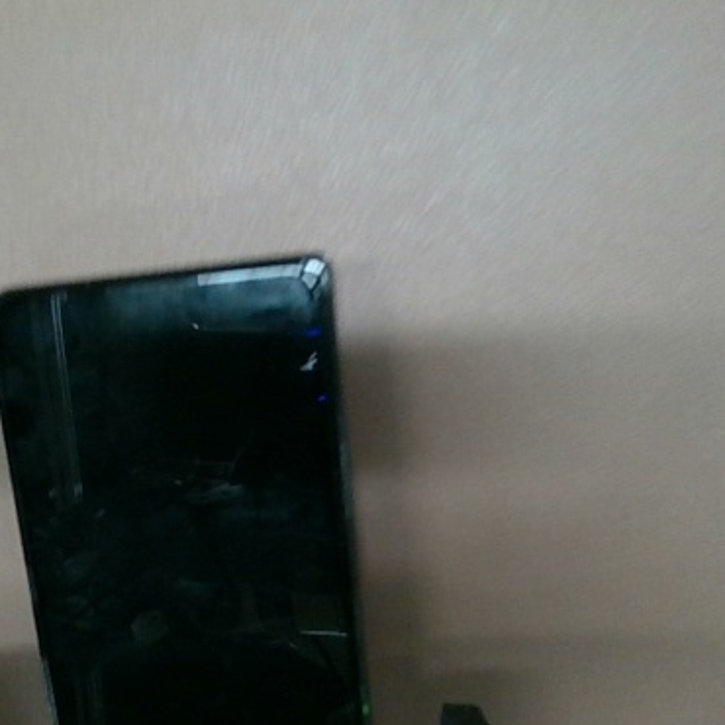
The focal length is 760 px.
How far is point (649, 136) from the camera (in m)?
0.143
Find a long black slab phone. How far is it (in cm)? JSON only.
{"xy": [191, 580], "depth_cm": 15.5}
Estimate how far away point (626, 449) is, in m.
0.156
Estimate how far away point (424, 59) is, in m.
0.143
